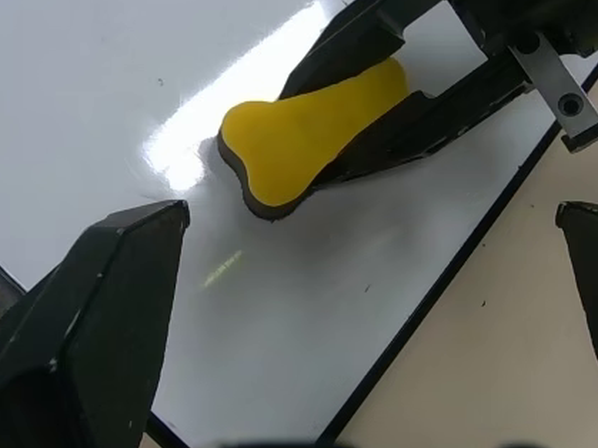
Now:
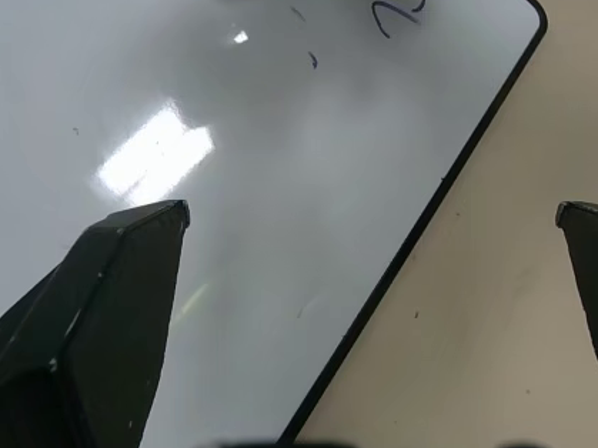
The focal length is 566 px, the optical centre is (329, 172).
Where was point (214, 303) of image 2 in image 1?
[281, 270]
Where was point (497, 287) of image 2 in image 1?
[566, 286]
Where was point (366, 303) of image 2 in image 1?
[430, 288]
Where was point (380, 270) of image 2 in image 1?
[447, 256]
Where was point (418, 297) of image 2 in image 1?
[484, 288]
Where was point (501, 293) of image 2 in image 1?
[570, 293]
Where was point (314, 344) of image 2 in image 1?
[376, 323]
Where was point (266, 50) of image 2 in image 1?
hidden
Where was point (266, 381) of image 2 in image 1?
[325, 355]
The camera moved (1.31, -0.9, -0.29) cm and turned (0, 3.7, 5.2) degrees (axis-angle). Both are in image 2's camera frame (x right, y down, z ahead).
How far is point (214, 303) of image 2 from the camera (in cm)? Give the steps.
Match in image 1: (281, 270)
Lens distortion: small
With the camera's turn undone = (281, 270) rotated by (0, -3.7, -5.2) degrees = (253, 276)
Parallax in x = 253 - 214 = 39 px
Pixels from centre = 253 - 329 = -76 px
Depth = (focal length × move right - pixels from centre × move ahead) / parallax = (566 × 1.31 - (-76) × (-0.29)) / 39 = (741.46 - 22.04) / 39 = 719.42 / 39 = 18.4 cm
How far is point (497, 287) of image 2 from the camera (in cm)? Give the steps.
Match in image 1: (566, 286)
Lens distortion: small
With the camera's turn undone = (566, 286) rotated by (0, -3.7, -5.2) degrees = (533, 263)
Parallax in x = 533 - 497 = 36 px
Pixels from centre = 533 - 329 = 204 px
Depth = (focal length × move right - pixels from centre × move ahead) / parallax = (566 × 1.31 - 204 × (-0.29)) / 36 = (741.46 - (-59.16)) / 36 = 800.62 / 36 = 22.2 cm
